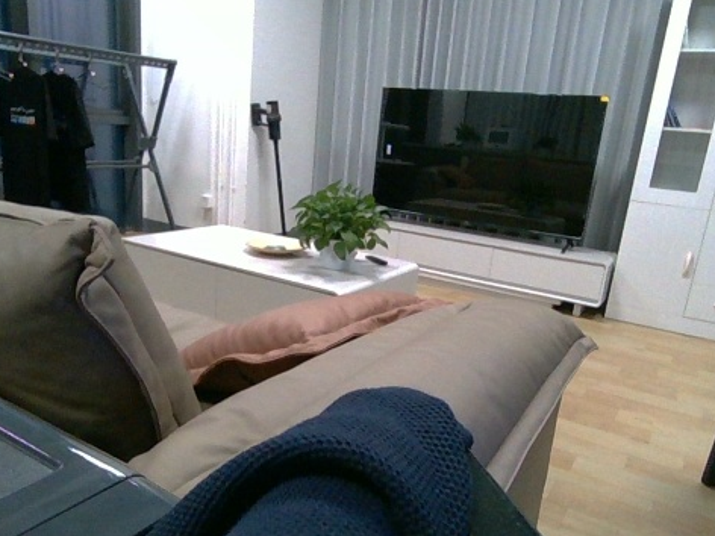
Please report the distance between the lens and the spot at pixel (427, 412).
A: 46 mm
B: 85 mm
B

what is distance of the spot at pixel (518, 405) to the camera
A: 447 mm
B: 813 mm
B

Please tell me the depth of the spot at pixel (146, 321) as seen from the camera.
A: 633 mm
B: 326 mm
A

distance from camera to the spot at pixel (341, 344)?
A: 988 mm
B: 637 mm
A

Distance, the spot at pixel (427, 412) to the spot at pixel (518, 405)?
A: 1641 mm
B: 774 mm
B

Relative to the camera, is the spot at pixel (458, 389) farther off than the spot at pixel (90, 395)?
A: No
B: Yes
B

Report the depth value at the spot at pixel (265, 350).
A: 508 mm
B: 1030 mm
B

